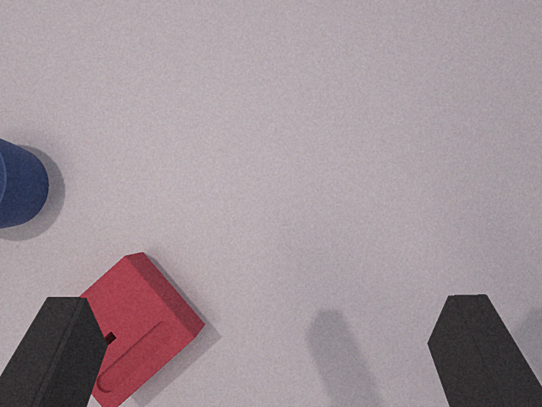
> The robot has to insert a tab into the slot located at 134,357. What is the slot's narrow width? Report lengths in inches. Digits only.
0.5
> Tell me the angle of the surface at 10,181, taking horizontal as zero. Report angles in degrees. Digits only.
89
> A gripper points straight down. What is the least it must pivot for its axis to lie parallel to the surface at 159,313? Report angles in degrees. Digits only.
90
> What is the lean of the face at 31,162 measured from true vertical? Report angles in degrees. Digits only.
6
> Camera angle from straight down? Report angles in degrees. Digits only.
3
